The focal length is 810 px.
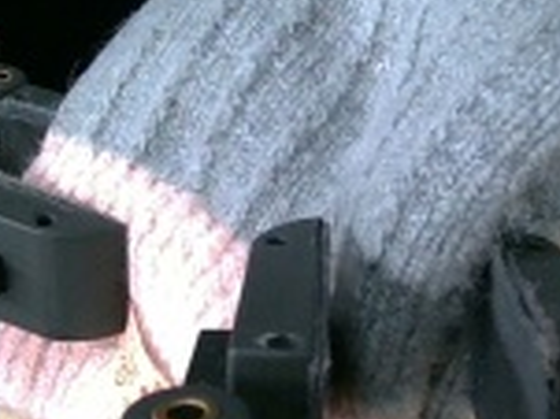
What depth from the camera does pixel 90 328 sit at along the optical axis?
0.458ft

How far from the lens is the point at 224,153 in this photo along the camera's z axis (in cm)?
13.7

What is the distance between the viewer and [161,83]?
141 millimetres

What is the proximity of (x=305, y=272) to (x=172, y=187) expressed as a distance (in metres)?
0.061

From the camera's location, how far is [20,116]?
16.4 cm

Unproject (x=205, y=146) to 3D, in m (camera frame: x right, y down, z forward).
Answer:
(-0.012, -0.011, 0.138)

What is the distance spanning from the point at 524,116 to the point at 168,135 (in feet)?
0.227

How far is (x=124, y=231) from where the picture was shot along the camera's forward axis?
135mm

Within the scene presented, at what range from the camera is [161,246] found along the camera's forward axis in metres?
0.139

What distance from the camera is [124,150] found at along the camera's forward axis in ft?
0.470

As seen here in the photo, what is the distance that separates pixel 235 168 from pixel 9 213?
0.036 meters

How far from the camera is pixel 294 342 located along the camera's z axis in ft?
0.227

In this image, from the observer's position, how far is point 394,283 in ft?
0.291

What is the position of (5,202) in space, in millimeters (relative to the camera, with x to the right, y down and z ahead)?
(-43, -1, 129)

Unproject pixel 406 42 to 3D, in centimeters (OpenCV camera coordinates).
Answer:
(1.9, -2.4, 11.7)

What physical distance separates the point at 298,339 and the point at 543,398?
2.2 centimetres
